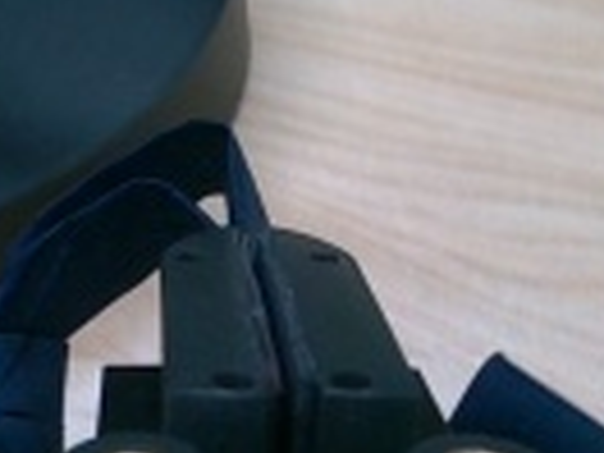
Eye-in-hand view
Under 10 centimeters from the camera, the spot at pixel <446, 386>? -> no
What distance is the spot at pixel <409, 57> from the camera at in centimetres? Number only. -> 22.5
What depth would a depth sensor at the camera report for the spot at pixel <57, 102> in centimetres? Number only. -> 21.7
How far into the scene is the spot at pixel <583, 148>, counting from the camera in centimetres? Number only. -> 20.7
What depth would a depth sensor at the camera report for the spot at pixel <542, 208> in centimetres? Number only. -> 19.8
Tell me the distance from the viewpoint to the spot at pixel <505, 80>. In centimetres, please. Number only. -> 22.0
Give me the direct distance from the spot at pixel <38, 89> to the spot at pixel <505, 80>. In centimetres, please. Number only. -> 10.1
